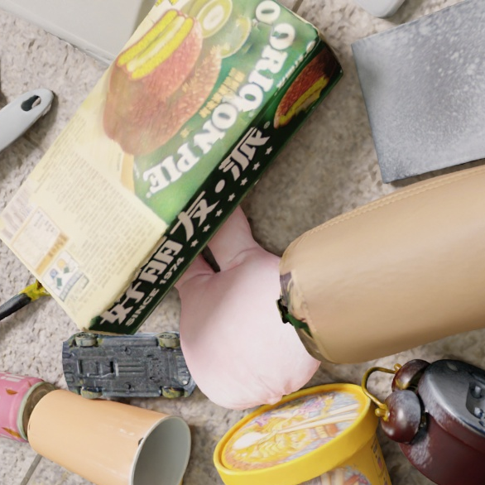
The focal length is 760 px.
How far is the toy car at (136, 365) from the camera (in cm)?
62.7
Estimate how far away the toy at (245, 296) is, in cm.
56.4
